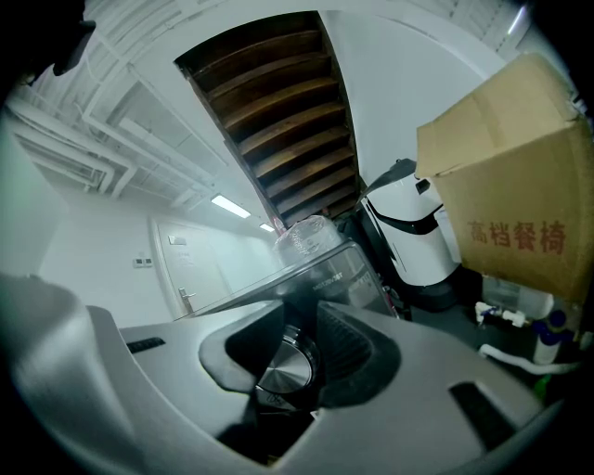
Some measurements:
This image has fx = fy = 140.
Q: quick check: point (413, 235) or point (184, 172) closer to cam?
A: Should be point (413, 235).
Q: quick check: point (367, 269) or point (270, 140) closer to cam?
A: Should be point (367, 269).
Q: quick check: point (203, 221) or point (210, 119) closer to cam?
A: Should be point (210, 119).
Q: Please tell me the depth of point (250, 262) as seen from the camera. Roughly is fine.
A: The depth is 3243mm.
